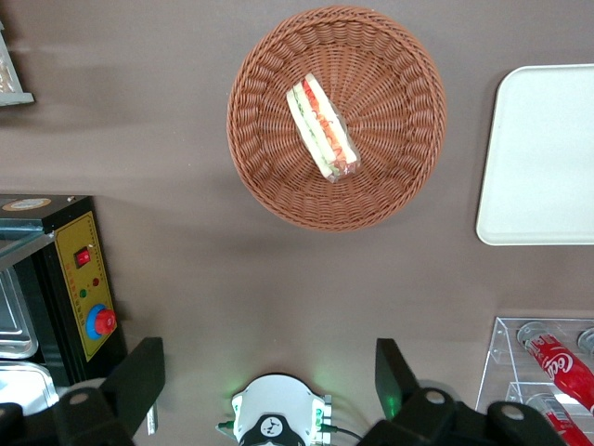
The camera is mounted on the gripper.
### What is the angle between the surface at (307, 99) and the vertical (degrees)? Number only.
47

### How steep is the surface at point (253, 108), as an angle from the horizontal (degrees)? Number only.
58

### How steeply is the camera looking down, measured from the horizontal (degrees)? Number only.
69

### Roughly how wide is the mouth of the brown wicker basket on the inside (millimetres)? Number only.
273

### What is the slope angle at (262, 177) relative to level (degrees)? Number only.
60

